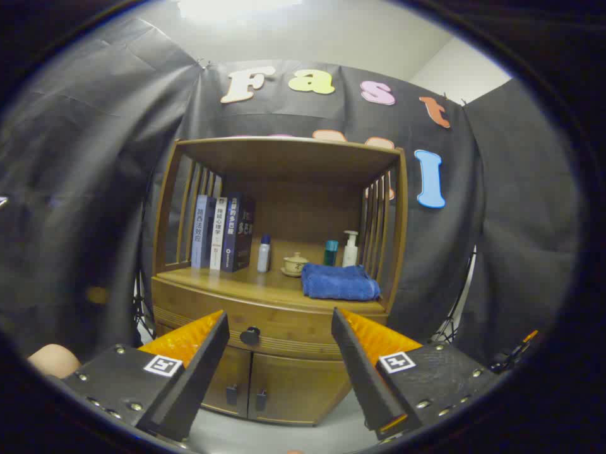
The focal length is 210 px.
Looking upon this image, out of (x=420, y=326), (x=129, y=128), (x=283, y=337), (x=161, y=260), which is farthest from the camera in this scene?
(x=420, y=326)

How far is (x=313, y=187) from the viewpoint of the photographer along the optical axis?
0.752 metres

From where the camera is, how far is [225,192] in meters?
0.755

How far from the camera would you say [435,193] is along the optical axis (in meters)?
0.811

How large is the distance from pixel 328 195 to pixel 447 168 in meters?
0.681

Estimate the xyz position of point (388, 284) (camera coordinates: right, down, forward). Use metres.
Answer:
(0.182, 0.136, 0.393)

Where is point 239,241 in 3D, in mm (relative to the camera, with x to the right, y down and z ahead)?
(-194, 52, 611)

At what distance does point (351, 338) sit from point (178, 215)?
85.1cm

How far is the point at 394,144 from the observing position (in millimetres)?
819

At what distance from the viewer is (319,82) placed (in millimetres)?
829

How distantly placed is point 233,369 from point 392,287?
0.411m

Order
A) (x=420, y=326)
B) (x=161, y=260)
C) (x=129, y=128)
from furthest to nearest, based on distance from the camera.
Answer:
(x=420, y=326)
(x=129, y=128)
(x=161, y=260)

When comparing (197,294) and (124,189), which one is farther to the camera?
(124,189)

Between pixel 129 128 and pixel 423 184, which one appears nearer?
pixel 129 128

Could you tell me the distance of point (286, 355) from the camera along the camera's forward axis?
35.0 centimetres

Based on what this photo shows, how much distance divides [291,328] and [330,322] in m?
0.076

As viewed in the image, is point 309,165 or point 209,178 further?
point 209,178

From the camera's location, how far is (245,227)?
0.652 m

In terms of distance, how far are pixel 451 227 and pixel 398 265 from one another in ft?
2.236

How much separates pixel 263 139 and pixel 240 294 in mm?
399

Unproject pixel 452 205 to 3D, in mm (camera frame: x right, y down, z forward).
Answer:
(734, -125, 807)

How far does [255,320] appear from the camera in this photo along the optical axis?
0.358 metres

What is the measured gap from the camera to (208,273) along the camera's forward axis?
50.6 centimetres
